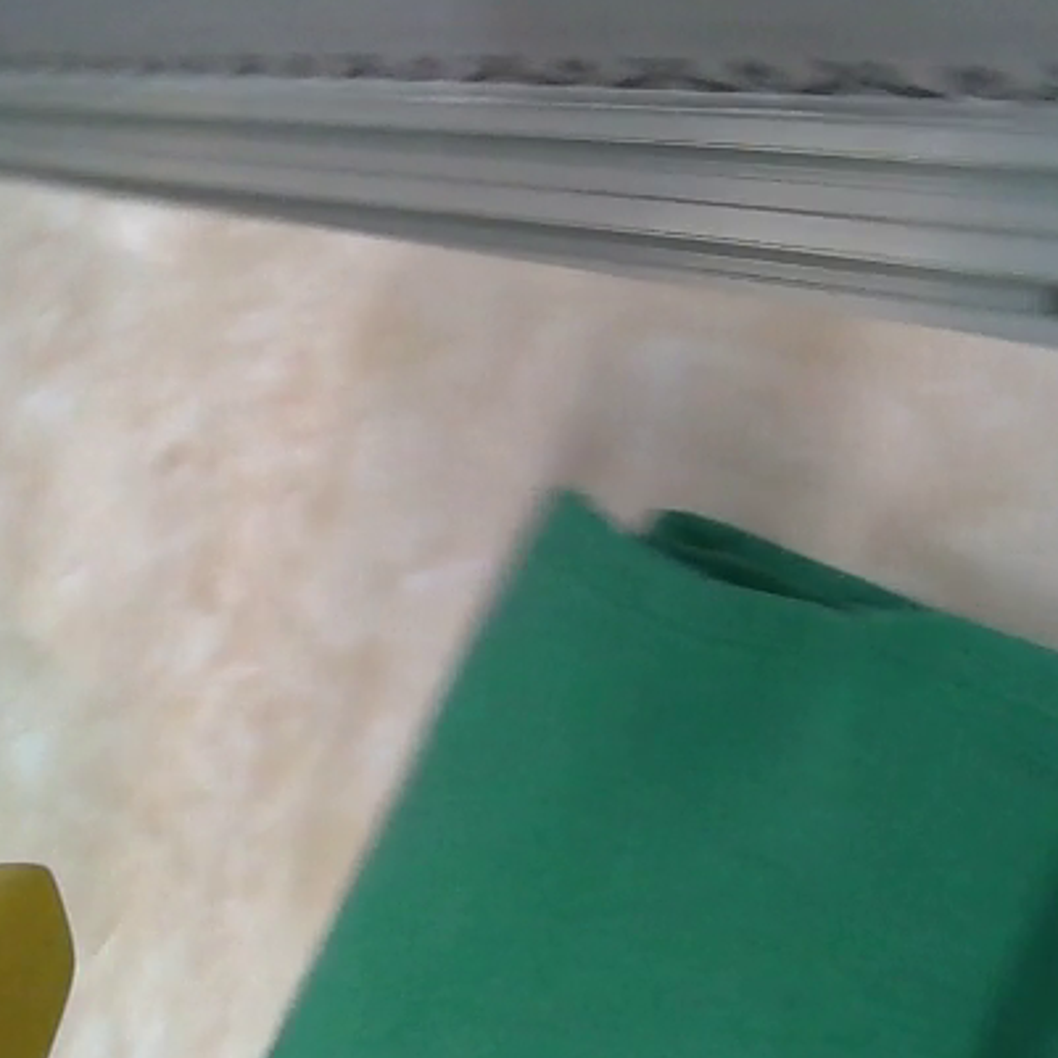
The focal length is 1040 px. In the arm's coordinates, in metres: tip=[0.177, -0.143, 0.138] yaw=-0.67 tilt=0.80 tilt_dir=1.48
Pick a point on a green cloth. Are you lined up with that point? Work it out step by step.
Green cloth: pixel (742, 835)
Going straight down, the gripper lands at: (895, 812)
Error right in the picture ≈ -0.031 m
Error up in the picture ≈ -0.006 m
Picture right, in the arm's axes = (cos(yaw), sin(yaw)) = (cos(-0.67), sin(-0.67)) = (0.784, -0.621)
Picture up, in the arm's axes = (-sin(yaw), cos(yaw)) = (0.621, 0.784)
Move = error right × picture right + error up × picture up = -0.031 × (0.784, -0.621) + (-0.006) × (0.621, 0.784) = (-0.028, 0.015) m
New position = tip + move = (0.177, -0.143) + (-0.028, 0.015) = (0.149, -0.128) m
Distance to move = √((-0.028)² + 0.015²) = 0.032 m
Lined up (within 0.02 m)? 0.032 ≥ 0.02, so no
